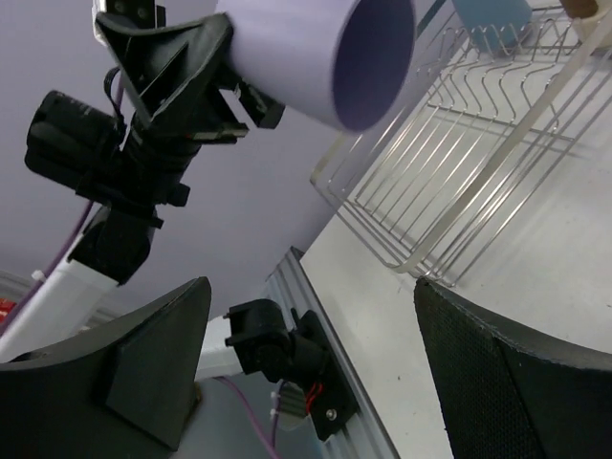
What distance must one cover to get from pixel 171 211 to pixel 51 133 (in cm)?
38.7

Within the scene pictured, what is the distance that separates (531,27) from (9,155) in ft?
2.585

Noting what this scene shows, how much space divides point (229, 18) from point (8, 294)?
68.7 cm

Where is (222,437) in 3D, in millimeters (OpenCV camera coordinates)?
(-161, 357, 660)

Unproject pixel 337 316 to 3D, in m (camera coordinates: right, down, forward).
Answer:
(0.036, 0.123, 0.573)

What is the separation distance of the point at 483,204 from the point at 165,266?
0.564 meters

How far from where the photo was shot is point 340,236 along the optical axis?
2.199 ft

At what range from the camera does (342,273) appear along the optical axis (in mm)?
614

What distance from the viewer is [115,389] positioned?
80 mm

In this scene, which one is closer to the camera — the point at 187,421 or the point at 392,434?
the point at 392,434

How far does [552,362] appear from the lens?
0.218 ft

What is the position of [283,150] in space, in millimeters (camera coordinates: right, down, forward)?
(-54, -153, 680)

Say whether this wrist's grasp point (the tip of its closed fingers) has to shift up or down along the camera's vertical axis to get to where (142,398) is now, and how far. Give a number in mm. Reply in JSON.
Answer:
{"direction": "down", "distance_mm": 23}

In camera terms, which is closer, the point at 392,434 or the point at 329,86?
the point at 329,86

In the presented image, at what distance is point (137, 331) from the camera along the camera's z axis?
9.2 cm

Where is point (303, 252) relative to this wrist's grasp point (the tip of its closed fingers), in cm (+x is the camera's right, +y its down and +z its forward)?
(-1.9, 1.9, 63.6)

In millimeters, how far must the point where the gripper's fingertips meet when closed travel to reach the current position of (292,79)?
111

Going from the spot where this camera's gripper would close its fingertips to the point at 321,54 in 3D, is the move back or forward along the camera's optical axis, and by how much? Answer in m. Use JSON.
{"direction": "forward", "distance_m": 0.027}

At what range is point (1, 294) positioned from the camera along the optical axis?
2.092 feet

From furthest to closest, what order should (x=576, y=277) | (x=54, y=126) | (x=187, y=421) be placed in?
(x=187, y=421) > (x=576, y=277) > (x=54, y=126)

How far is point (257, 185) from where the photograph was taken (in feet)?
2.284

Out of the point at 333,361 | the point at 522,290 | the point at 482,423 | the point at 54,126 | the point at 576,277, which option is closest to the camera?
the point at 482,423

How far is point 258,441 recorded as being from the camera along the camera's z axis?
22.66 inches

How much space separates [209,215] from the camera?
0.697m

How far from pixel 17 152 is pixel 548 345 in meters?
0.716

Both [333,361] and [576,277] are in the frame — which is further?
[333,361]

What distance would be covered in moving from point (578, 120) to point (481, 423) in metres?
0.435
